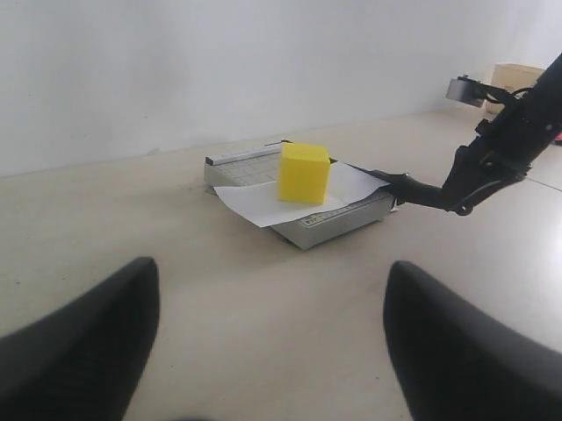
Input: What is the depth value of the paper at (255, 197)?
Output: Roughly 0.552 metres.
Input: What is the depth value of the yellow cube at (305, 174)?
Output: Roughly 0.537 metres.
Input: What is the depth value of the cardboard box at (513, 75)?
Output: Roughly 1.299 metres.
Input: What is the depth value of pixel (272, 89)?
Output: Roughly 0.841 metres.
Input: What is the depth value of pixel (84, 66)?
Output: Roughly 0.610 metres.
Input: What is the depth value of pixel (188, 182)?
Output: Roughly 0.653 metres.
